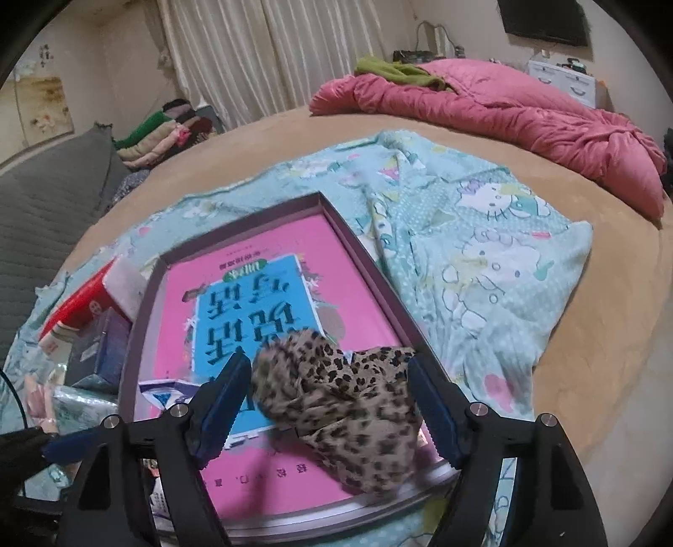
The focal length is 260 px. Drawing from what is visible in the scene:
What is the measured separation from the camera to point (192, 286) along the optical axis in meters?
0.26

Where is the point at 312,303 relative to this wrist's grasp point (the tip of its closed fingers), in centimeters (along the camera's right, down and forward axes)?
(-1.7, -2.4, 8.3)

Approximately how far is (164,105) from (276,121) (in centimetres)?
181.2

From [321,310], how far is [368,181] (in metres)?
0.21

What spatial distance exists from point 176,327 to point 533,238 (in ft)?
1.22

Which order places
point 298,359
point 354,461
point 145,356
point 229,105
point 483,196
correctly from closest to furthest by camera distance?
point 354,461, point 298,359, point 145,356, point 483,196, point 229,105

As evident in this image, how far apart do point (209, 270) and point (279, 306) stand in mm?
119

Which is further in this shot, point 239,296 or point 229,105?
point 229,105

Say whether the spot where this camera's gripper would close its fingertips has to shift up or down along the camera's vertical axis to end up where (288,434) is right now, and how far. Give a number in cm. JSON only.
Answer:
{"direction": "down", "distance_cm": 5.3}

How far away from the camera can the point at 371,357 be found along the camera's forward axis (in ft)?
0.42

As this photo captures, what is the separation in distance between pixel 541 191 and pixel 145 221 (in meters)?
0.79

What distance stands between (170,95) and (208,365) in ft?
9.51

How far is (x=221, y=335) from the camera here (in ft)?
0.68

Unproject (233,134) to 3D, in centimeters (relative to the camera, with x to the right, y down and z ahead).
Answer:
(-53.3, -82.8, 115.7)

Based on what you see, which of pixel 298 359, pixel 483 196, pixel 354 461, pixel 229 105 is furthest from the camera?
pixel 229 105

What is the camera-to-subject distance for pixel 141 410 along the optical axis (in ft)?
0.51

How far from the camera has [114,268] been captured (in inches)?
7.86

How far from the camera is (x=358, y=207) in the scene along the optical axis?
1.006ft

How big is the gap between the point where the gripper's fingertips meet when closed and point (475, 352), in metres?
0.09

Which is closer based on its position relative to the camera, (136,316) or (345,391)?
(345,391)

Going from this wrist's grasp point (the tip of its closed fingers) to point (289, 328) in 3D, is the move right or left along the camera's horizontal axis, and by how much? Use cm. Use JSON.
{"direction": "left", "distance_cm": 3.4}

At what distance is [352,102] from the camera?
77.5 centimetres

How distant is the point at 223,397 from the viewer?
0.08m

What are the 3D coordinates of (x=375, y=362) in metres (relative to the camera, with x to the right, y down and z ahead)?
(0.022, 0.037, 0.124)

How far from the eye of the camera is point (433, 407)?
8.2 cm

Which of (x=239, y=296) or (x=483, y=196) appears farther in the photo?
(x=483, y=196)

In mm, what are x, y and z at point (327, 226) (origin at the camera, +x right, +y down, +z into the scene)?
(-5, -69, 284)
